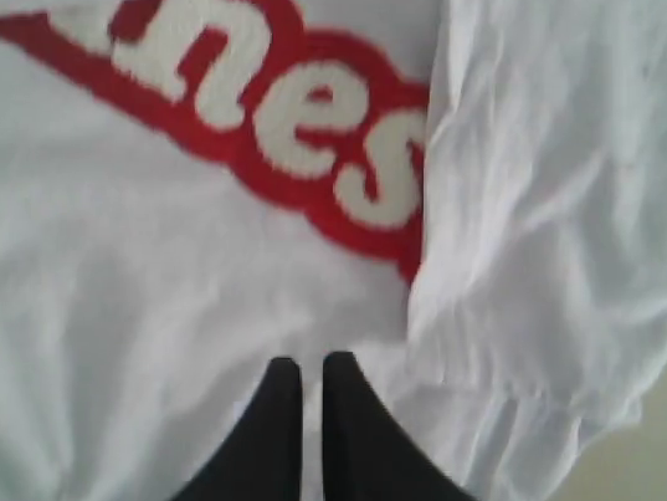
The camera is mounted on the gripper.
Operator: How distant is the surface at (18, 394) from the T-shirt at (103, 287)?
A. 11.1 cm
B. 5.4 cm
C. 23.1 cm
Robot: B
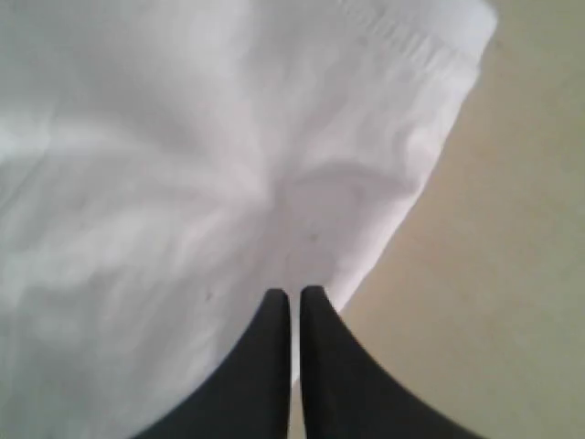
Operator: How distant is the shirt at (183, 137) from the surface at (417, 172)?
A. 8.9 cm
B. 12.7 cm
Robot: A
